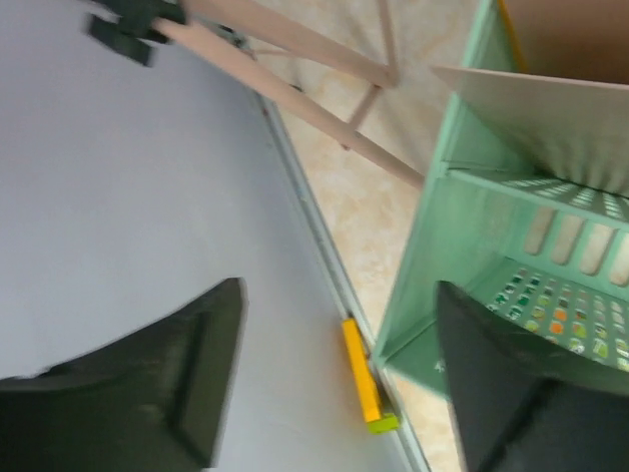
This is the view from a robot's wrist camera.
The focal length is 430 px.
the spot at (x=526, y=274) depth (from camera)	14.3 inches
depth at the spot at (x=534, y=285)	13.5 inches
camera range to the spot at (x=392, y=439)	20.7 inches
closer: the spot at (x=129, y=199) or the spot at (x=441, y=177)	the spot at (x=441, y=177)
